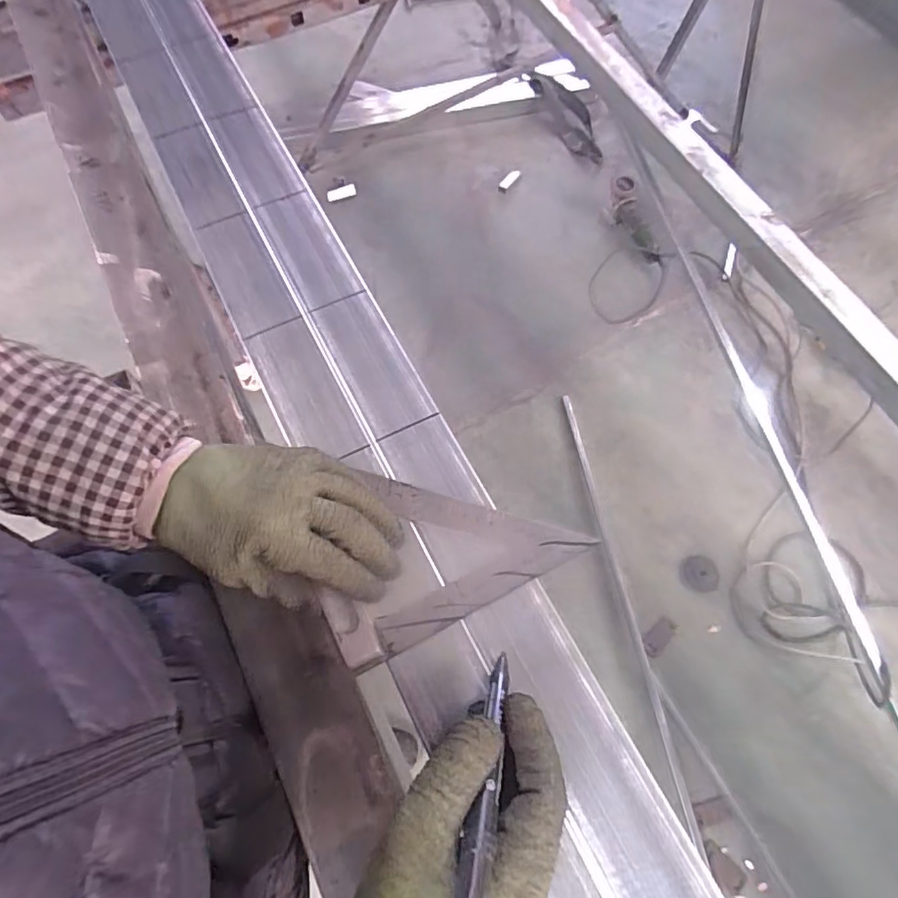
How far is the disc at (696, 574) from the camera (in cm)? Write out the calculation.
Opposite edges: (678, 574), (719, 574)
Physical span ≈ 9.6 cm
Span in pixels = 719 - 678 = 41 px
Focal length ≈ 540 px
Distance from the camera = focal length × physical span / span in pixels = 540 × 9.6 / 41 = 126.4 cm
